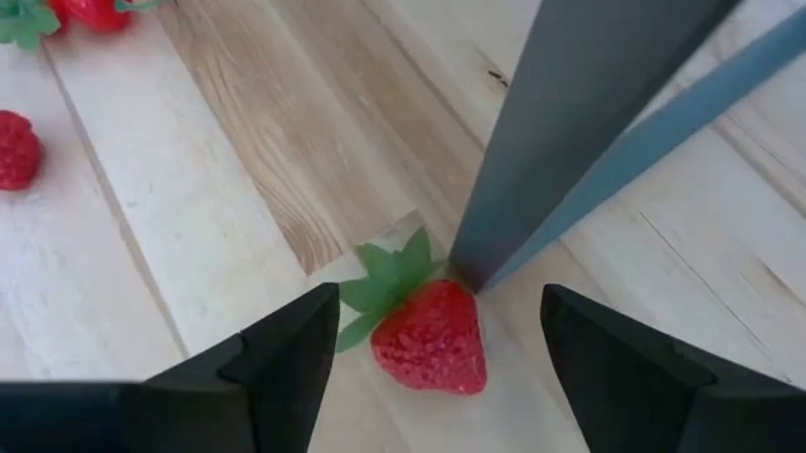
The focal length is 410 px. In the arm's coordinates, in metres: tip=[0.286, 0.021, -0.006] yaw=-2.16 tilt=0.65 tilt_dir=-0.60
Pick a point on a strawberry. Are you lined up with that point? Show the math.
Strawberry: pixel (428, 340)
Going straight down, the gripper lands at: (441, 300)
Error right in the image ≈ -0.004 m
Error up in the image ≈ -0.011 m
Image right, in the arm's axes = (cos(yaw), sin(yaw)) = (cos(-2.16), sin(-2.16)) = (-0.556, -0.831)
Image up, in the arm's axes = (-sin(yaw), cos(yaw)) = (0.831, -0.556)
Move = error right * image right + error up * image up = -0.004 * (-0.556, -0.831) + (-0.011) * (0.831, -0.556) = (-0.007, 0.009) m
Target = tip + move = (0.286, 0.021) + (-0.007, 0.009) = (0.279, 0.030) m
Length of the move = sqrt((-0.007)^2 + 0.009^2) = 0.011 m
Lined up (within 0.02 m)? 0.011 < 0.02, so yes
